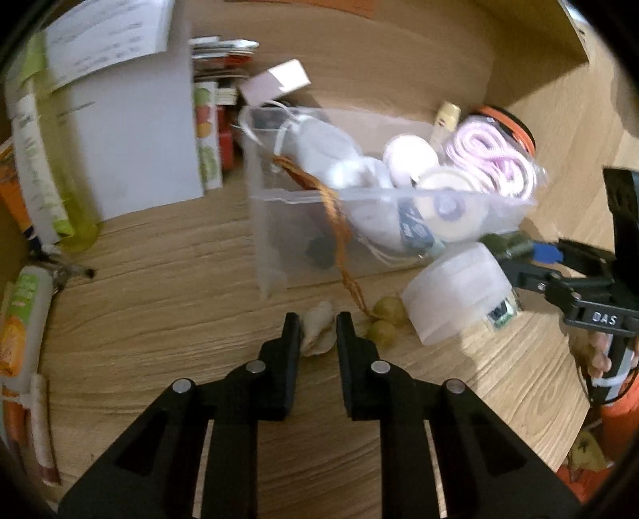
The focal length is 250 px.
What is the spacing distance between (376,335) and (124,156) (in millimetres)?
245

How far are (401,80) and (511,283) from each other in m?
0.36

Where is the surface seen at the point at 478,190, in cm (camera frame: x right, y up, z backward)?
(12.8, 5.5, -16.3)

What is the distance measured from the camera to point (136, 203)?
0.19m

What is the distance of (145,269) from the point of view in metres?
0.15

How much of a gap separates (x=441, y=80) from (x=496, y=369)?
46.2 centimetres

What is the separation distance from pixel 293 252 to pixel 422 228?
86mm

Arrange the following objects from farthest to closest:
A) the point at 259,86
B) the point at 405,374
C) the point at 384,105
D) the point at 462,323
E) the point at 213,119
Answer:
the point at 384,105
the point at 259,86
the point at 213,119
the point at 462,323
the point at 405,374

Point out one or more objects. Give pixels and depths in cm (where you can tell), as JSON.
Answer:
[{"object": "white folder", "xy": [132, 131], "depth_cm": 14.1}, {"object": "small white shell", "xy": [318, 331], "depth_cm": 12.0}, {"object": "round translucent jar", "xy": [455, 295], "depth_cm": 11.8}, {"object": "clear plastic bin", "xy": [272, 239]}, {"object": "green bottle", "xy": [52, 171]}, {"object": "brown cord", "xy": [340, 239]}]

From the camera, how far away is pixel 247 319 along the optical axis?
0.461 ft

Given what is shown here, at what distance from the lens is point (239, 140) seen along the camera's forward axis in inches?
9.31

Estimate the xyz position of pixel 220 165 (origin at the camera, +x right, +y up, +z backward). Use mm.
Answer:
(-98, 92, -219)

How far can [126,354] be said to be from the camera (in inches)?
4.24

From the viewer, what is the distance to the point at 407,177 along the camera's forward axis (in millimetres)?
235

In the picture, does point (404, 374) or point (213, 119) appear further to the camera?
point (213, 119)

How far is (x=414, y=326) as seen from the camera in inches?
5.43

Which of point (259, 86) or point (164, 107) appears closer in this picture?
point (164, 107)

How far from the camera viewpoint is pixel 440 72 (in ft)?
1.01
